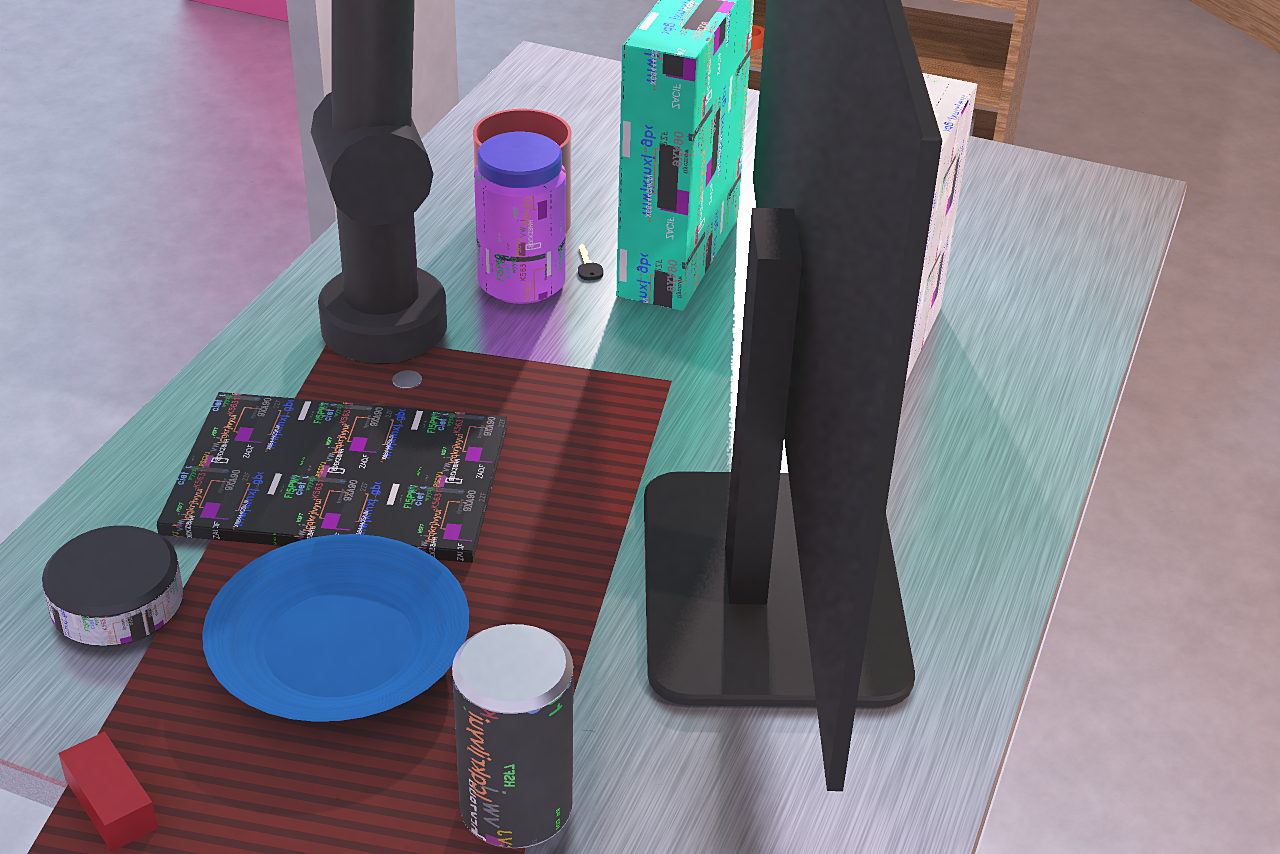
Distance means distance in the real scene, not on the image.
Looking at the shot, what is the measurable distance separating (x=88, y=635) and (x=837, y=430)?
1.753 feet

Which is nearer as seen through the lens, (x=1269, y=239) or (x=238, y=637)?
(x=238, y=637)

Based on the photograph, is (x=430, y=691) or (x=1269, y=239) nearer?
(x=430, y=691)

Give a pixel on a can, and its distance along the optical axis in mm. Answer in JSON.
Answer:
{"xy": [514, 734], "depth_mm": 947}

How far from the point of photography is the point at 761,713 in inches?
43.27

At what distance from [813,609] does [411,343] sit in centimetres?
53.4

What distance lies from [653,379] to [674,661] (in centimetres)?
31.0

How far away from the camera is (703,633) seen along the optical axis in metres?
1.138

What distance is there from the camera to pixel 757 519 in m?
1.114

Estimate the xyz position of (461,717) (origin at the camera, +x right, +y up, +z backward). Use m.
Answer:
(-0.097, -0.158, -0.959)

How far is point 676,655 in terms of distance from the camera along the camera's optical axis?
1.122 meters

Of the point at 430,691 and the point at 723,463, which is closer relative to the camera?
the point at 430,691

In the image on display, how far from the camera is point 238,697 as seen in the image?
3.499ft

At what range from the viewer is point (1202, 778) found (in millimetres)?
2264

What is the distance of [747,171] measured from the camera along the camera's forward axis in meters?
1.620

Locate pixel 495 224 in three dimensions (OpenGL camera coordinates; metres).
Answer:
(-0.114, 0.160, -1.394)

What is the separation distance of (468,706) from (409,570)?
23.7 cm

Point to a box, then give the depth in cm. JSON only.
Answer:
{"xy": [680, 145], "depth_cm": 134.8}

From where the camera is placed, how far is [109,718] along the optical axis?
3.543 ft
